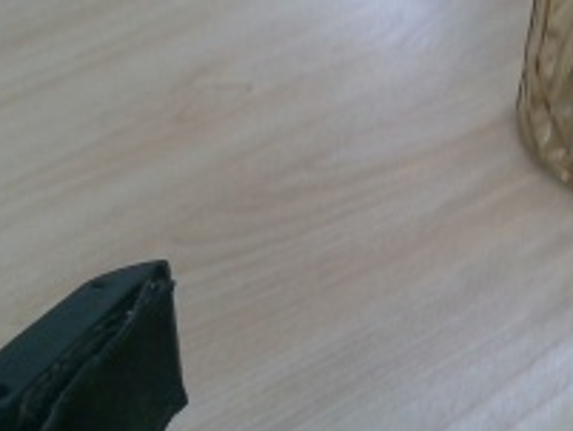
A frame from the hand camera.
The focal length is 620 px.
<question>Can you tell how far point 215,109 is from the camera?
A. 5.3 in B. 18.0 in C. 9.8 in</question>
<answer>C</answer>
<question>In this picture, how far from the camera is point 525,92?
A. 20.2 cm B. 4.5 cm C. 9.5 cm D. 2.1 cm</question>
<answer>A</answer>
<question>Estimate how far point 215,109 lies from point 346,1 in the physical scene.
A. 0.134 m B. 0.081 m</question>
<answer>B</answer>
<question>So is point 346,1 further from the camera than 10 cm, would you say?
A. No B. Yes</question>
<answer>B</answer>
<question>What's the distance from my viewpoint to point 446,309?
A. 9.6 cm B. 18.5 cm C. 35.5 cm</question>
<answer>B</answer>
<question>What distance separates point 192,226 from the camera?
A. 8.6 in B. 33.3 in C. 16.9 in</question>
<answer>A</answer>
